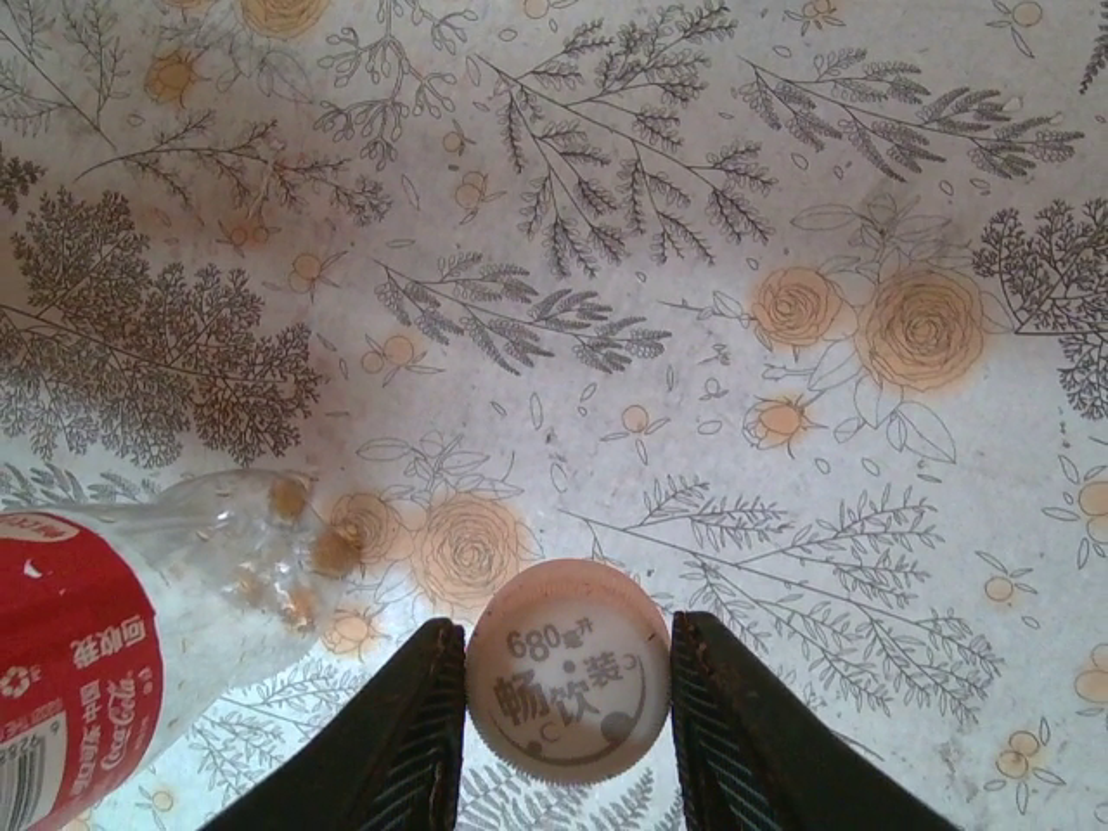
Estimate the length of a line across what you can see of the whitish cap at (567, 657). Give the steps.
True span ≈ 3.1 cm
Opposite edges: (567, 560), (567, 785)
Apparent span = 785 − 560 = 225 px
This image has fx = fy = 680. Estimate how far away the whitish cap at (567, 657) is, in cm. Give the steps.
Distance = focal length × true span / apparent span = 680 × 3.1 / 225 = 9.4 cm
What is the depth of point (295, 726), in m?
0.256
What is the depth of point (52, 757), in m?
0.125
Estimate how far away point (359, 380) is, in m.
0.248
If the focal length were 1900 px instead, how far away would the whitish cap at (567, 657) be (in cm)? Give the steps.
Distance = focal length × true span / apparent span = 1900 × 3.1 / 225 = 26.2 cm
